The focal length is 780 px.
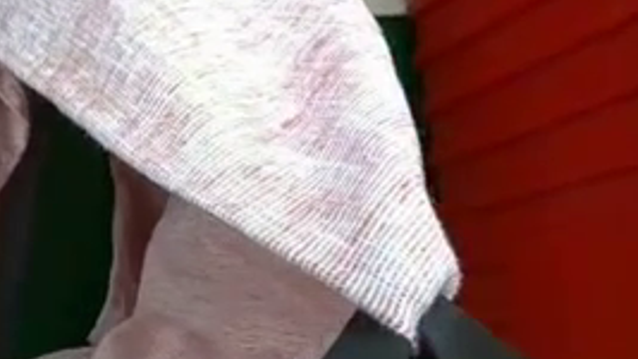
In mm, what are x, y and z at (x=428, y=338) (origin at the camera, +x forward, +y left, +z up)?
(89, -13, -18)

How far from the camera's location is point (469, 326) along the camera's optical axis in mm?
93

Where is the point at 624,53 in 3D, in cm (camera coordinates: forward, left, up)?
(34.0, -13.4, 5.5)

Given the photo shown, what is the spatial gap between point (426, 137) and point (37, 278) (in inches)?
10.01

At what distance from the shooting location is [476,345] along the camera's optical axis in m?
0.087

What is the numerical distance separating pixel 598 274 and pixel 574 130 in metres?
0.069

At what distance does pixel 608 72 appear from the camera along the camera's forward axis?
35.0cm

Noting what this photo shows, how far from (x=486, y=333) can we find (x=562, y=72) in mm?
310

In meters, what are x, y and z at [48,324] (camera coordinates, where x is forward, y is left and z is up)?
(0.330, 0.117, -0.063)

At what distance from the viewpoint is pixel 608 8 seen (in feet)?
1.145

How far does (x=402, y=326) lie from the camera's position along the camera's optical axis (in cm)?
9.3

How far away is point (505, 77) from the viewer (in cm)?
41.4

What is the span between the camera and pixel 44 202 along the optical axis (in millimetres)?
340

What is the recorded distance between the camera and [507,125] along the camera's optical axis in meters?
0.416

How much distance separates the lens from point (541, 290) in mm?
391
